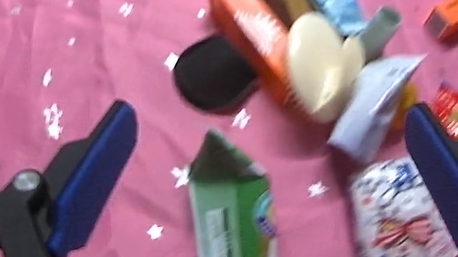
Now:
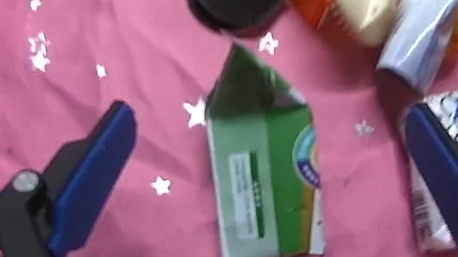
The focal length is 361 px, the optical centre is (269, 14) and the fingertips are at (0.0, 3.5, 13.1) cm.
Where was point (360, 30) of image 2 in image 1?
[313, 112]
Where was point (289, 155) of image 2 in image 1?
[250, 213]
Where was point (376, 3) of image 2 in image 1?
[329, 89]
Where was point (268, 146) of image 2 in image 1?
[236, 205]
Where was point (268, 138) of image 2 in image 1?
[236, 199]
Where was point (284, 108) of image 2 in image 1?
[247, 178]
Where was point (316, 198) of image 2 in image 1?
[271, 245]
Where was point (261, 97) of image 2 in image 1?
[229, 170]
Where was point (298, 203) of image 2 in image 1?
[257, 248]
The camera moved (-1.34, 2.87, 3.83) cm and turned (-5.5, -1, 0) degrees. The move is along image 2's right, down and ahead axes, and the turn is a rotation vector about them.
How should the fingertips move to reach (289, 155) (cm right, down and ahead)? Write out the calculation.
Same point in image 1: (250, 213)
Lens distortion: too large to triangulate
Estimated depth ~ 12.5 cm
Right of the camera ~ 0.7 cm
Down from the camera ~ 5.1 cm
Offset = (right, down, depth) - fingertips = (0.7, 5.1, 12.5) - (0.0, 3.5, 13.1) = (0.7, 1.6, -0.6) cm
If I closed now, would that point be between the fingertips? maybe
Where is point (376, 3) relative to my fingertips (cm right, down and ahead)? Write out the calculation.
Same point in image 1: (329, 89)
Lens distortion: small
With the camera's turn undone = (329, 89) rotated by (5.5, 1, 0) degrees = (335, 54)
Shift in y = 54 - 3 = 51 px
Pixels from centre = 54 - 14 = 40 px
Depth = (focal length * move down - pixels from centre * move ahead) / shift = (361 * 2.87 - 40 * 3.83) / 51 = (1036.07 - 153.2) / 51 = 882.87 / 51 = 17.3 cm
Right of the camera = (x - centre x) * depth / focal length = (376 - 269) * 17.3 / 361 = 5.1 cm
Down from the camera = (y - centre y) * depth / focal length = (3 - 14) * 17.3 / 361 = -0.5 cm
Offset = (right, down, depth) - fingertips = (5.1, -0.5, 17.3) - (0.0, 3.5, 13.1) = (5.1, -4.0, 4.2) cm
If I closed now, would that point be between the fingertips? no
